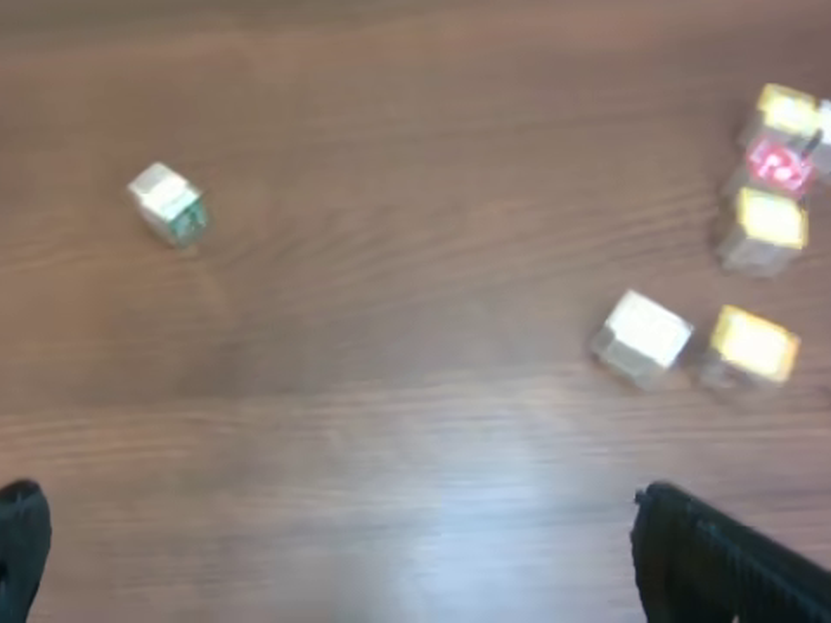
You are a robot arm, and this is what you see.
1. find the forward offset of the yellow-topped block at (755, 345) from the fingertips along the gripper's axis
(a) 58.7 centimetres
(b) 32.3 centimetres
(c) 106.8 centimetres
(d) 17.8 centimetres
(d)
2. From the wrist camera, does the yellow-topped block at (755, 345) show up left or right of the gripper?
(a) left
(b) right
(b)
